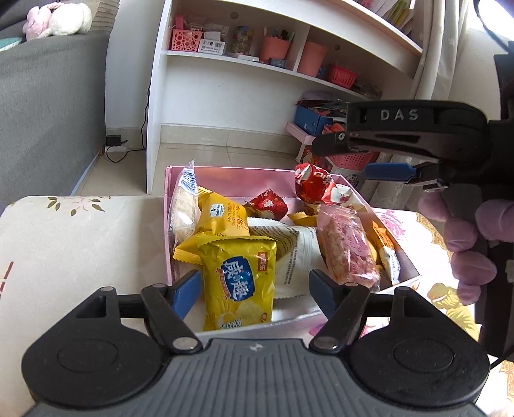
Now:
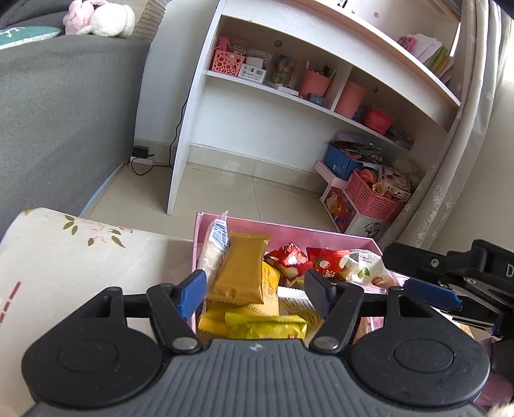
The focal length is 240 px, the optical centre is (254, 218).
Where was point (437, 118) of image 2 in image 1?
[400, 66]
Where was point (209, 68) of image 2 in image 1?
[169, 48]
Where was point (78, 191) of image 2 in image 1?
[59, 185]
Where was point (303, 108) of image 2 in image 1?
[266, 73]
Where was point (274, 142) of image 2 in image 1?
[242, 110]
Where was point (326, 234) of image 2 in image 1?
[293, 172]
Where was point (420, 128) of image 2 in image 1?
[387, 80]
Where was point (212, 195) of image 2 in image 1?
hidden
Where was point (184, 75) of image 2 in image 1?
[146, 59]
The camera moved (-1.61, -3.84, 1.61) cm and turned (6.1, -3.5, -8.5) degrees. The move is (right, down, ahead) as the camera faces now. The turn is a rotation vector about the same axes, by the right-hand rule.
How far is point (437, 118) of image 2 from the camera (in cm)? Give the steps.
In image 1: (400, 66)
Lens distortion: too large to triangulate
Estimated depth ≈ 60.5 cm
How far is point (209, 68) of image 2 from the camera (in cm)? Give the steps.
In image 1: (169, 48)
Lens distortion: too large to triangulate
Estimated depth ≈ 70.2 cm
